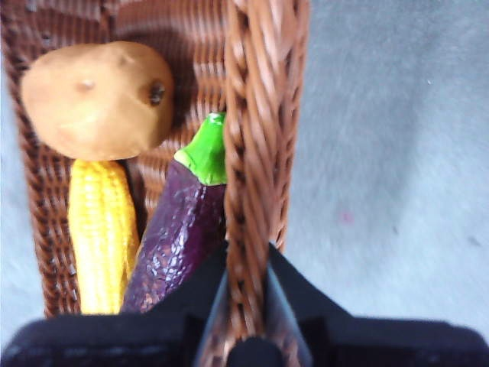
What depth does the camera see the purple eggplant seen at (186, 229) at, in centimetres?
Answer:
14.4 cm
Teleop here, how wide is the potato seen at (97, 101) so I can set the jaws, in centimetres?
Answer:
7.0 cm
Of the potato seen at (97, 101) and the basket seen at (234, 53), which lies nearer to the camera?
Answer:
the basket
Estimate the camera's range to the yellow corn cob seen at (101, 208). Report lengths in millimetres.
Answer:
207 mm
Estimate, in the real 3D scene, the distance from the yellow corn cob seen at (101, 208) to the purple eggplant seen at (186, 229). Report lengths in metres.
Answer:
0.089 m
